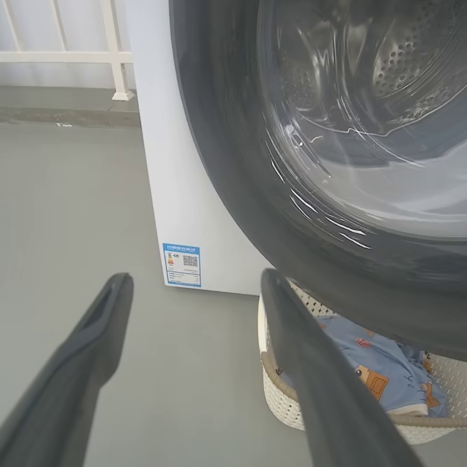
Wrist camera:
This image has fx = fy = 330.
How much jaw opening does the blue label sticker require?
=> 6.5cm
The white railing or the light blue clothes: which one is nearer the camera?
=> the light blue clothes
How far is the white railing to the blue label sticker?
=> 116.7cm
